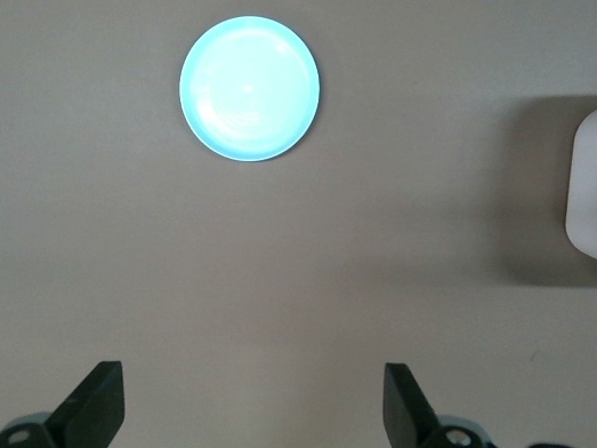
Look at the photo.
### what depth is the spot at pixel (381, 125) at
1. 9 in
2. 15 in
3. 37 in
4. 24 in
4

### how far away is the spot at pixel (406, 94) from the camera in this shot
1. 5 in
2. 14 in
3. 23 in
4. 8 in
3

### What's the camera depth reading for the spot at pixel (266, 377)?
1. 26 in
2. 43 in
1

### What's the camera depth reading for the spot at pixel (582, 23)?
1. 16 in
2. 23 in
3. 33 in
2

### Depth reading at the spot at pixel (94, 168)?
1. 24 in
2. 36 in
1

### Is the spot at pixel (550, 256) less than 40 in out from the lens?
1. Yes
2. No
1

